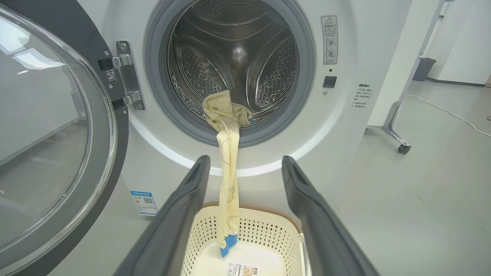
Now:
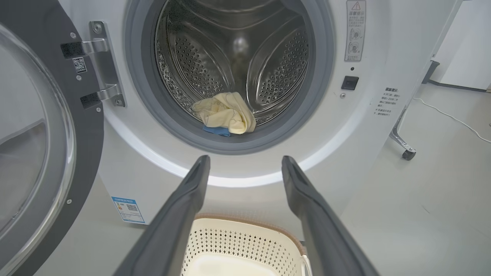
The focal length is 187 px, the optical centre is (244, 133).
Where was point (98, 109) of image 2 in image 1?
[124, 112]
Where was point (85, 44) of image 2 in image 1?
[114, 59]
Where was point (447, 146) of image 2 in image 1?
[443, 140]
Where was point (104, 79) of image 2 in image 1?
[128, 87]
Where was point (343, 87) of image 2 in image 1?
[324, 85]
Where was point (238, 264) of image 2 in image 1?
[243, 248]
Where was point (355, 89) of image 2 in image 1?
[334, 87]
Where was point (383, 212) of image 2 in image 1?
[379, 202]
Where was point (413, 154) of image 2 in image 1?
[408, 148]
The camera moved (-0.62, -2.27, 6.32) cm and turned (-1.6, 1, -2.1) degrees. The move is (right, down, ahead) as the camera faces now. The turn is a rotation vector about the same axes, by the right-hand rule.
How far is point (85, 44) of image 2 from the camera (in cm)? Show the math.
In image 1: (114, 59)
Lens distortion: too large to triangulate
Depth ~ 25.4 cm
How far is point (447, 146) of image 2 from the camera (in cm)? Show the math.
In image 1: (443, 140)
Lens distortion: too large to triangulate
Depth ~ 108.9 cm
